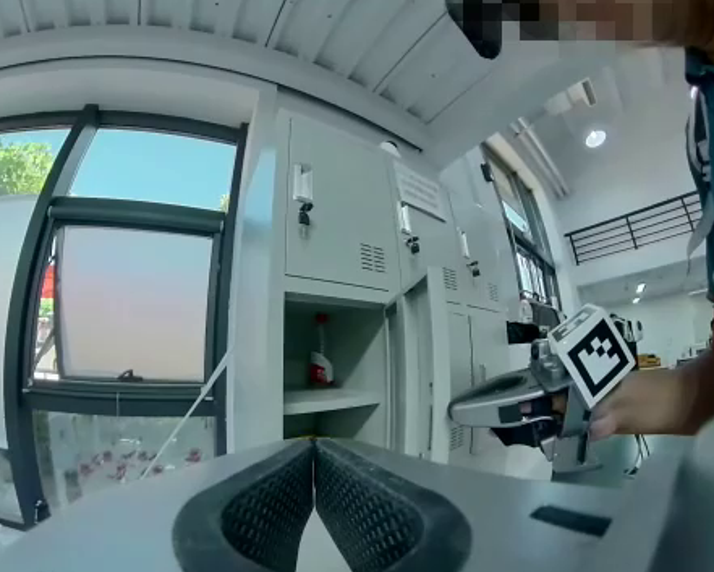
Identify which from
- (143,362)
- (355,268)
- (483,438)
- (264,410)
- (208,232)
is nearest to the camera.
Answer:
(264,410)

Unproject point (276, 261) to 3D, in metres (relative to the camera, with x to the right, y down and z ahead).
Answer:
(-0.147, -0.047, 0.435)

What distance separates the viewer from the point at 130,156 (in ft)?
3.096

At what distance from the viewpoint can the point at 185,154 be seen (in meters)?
1.133

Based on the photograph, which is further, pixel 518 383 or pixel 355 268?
pixel 355 268

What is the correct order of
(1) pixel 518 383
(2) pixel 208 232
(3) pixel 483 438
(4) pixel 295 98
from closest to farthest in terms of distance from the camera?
(1) pixel 518 383 → (3) pixel 483 438 → (2) pixel 208 232 → (4) pixel 295 98

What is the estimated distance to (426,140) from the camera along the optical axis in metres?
1.772

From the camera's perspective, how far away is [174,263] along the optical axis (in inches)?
39.35

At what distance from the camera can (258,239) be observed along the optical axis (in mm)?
535

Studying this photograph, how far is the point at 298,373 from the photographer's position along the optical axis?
0.749 m

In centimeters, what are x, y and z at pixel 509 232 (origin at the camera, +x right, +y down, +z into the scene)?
(221.2, -80.8, 340.3)

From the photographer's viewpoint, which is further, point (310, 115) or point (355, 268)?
point (310, 115)

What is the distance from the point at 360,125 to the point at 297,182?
4.398 feet

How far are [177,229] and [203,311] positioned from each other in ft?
1.436

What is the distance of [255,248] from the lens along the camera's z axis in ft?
1.825

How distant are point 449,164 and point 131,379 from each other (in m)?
2.556

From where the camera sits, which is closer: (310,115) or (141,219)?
(141,219)

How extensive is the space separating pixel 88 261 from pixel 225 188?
2.689 ft

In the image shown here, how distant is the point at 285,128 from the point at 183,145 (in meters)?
1.115

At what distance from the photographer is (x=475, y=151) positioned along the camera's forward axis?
270.2 centimetres

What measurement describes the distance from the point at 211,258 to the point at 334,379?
34.10 inches

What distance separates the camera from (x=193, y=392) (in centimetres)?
82.4

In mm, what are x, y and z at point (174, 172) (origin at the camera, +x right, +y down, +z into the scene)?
(-964, -665, 1074)
